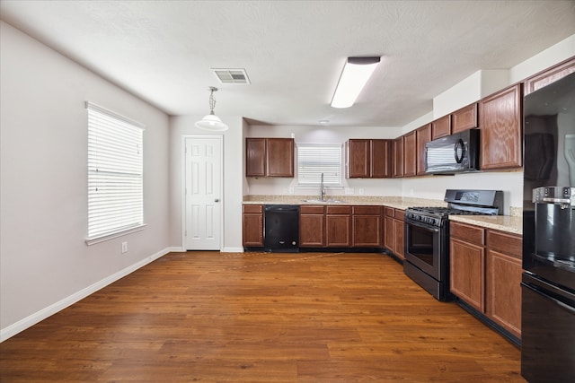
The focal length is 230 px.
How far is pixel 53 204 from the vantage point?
2.15 metres

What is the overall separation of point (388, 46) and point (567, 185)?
1.65 metres

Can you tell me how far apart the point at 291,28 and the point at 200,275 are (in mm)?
3025

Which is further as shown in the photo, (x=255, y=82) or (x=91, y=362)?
(x=255, y=82)

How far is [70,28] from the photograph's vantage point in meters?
1.85

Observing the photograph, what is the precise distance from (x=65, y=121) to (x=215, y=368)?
2.65m

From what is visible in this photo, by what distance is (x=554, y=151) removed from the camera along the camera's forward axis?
121cm

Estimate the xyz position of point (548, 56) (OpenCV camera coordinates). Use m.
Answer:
(2.38, -1.24, 2.10)

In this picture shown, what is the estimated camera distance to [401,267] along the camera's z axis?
344cm

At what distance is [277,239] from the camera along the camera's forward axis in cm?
423

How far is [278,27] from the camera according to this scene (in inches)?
72.0

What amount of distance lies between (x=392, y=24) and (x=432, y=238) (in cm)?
213

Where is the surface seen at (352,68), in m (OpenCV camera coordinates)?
(0.67, -1.26, 2.34)

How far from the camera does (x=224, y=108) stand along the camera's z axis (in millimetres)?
3738

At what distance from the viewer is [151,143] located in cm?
371

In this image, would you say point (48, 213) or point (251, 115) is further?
point (251, 115)

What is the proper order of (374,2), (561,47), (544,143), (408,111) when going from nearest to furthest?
1. (544,143)
2. (374,2)
3. (561,47)
4. (408,111)

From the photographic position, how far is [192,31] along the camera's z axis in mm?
1890

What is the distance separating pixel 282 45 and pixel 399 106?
7.79 feet

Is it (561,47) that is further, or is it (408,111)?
(408,111)

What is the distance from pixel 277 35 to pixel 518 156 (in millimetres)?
2276

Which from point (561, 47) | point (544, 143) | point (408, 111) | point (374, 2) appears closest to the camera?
point (544, 143)

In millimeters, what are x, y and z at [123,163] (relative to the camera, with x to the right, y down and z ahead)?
(-2208, -375, 3090)
